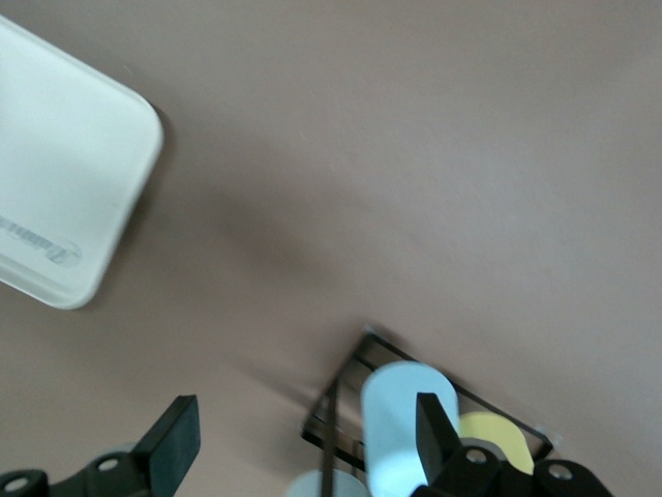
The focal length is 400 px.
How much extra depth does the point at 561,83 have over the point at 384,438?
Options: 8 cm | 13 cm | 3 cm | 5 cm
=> 8 cm
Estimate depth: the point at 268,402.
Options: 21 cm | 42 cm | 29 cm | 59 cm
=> 42 cm
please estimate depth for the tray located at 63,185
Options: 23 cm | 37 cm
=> 37 cm
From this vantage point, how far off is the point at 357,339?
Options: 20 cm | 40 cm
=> 40 cm
